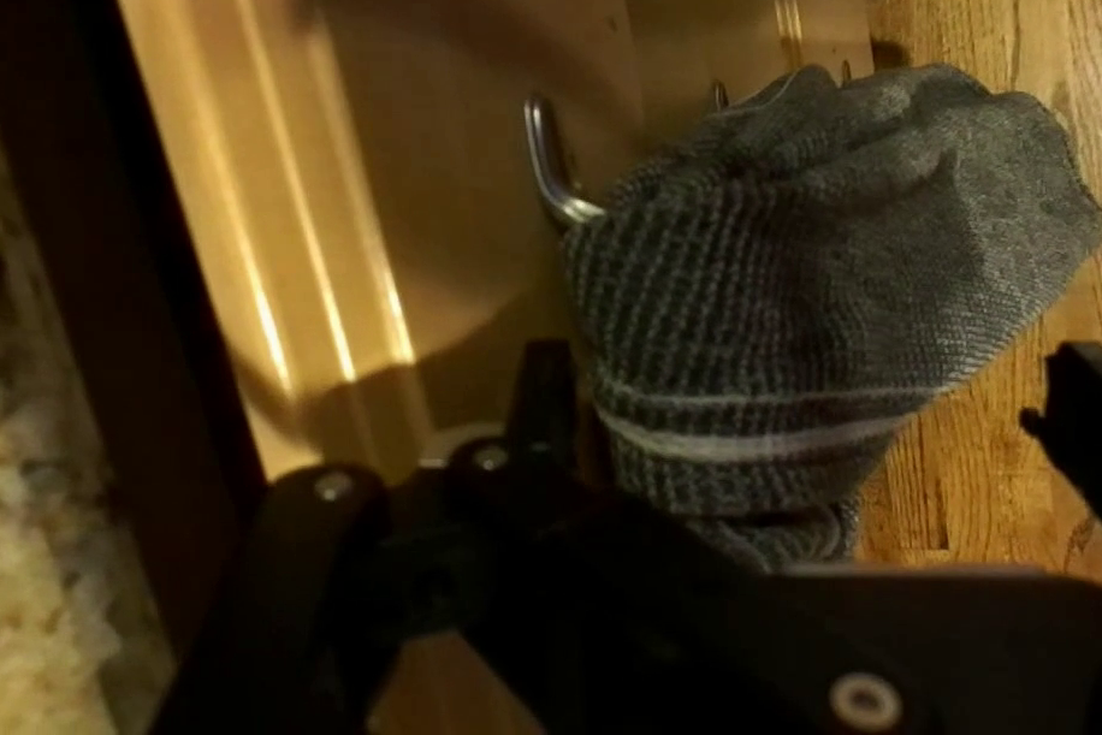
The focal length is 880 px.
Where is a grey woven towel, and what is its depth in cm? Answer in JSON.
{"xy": [821, 258], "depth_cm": 20.2}
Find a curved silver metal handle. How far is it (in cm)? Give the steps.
Pixel: (570, 209)
Endpoints: (525, 108), (581, 223)
Size in the image = √((581 - 525)² + (223 - 108)²) = 128 px
Physical size ≈ 2.5 cm
Distance from the camera = focal length × physical size / size in the image = 880 × 2.5 / 128 = 17.2 cm
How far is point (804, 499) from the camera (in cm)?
17.6
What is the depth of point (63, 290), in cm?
11.7
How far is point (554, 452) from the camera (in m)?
0.126
